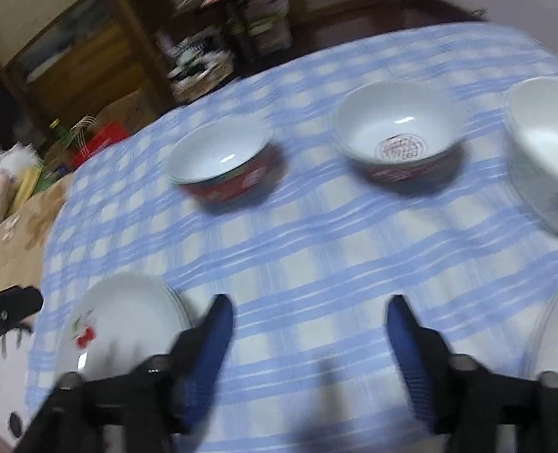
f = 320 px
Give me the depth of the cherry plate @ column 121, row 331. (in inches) The cherry plate @ column 121, row 331 sits about 11.0 inches away.
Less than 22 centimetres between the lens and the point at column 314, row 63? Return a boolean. False
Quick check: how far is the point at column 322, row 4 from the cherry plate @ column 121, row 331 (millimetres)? 2123 millimetres or so.
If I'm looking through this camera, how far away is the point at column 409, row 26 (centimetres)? About 140.0 centimetres from the camera.
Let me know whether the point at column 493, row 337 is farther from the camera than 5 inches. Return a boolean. True
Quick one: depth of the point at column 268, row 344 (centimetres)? I'd say 22.6 centimetres.
